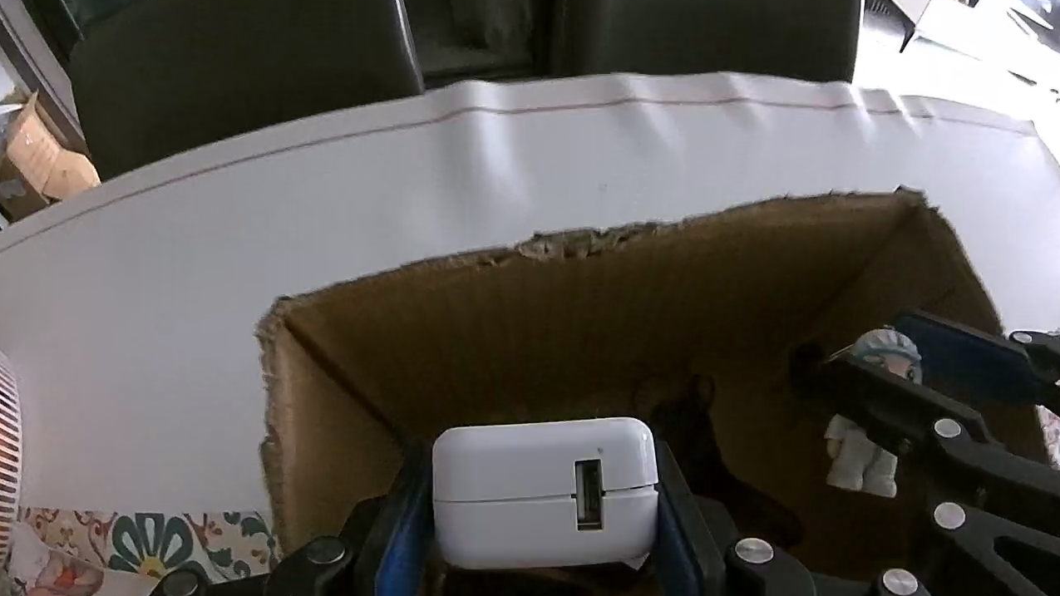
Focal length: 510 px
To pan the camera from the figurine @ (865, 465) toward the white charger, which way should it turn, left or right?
left
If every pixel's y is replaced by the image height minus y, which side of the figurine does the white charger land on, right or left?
left
